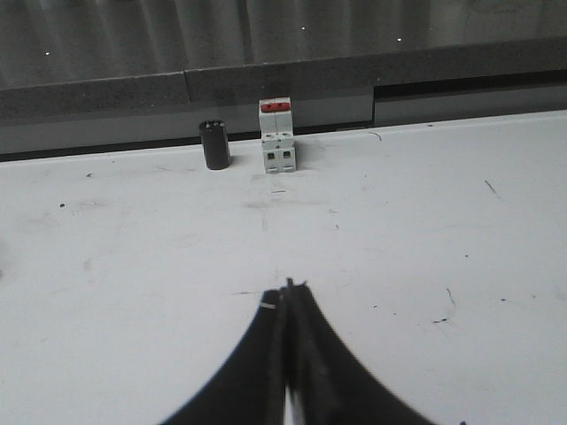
**Question:** What's the actual width across the breaker near <278, 135>? Use a full sentence.
**Answer:** Width-wise, the breaker near <278, 135> comes in at 3.5 centimetres.

**Question:** Is the breadth of the dark cylinder near <214, 145> smaller than 4 centimetres? True or false?
**Answer:** true

**Question:** Give me a length estimate for the dark cylinder near <214, 145>. Use a full sentence.
**Answer:** The estimated length of the dark cylinder near <214, 145> is 5.6 centimetres.

**Question:** how long the breaker near <278, 135> is? Use a full sentence.
**Answer:** Along its longest axis, the breaker near <278, 135> measures 8.0 centimetres.

